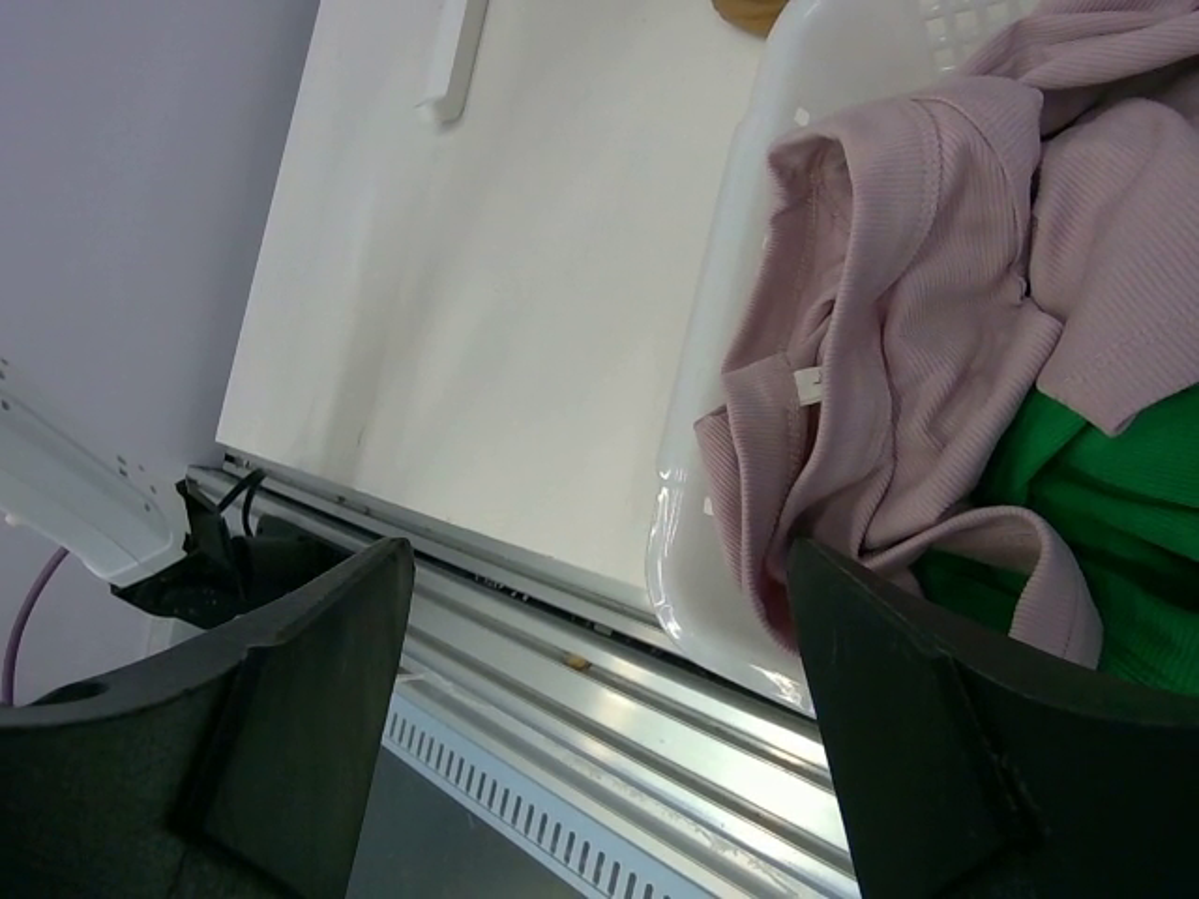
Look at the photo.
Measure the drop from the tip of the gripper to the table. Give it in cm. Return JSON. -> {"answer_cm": 21.4}
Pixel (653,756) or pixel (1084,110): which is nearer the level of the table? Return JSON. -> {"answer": "pixel (653,756)"}
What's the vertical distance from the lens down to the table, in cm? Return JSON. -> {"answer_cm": 33.0}
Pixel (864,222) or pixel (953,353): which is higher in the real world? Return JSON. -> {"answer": "pixel (864,222)"}
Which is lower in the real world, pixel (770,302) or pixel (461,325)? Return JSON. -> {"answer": "pixel (461,325)"}
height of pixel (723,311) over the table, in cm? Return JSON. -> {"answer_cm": 10.3}
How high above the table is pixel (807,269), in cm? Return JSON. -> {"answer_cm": 7.9}
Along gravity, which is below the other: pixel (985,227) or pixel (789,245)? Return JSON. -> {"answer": "pixel (789,245)"}
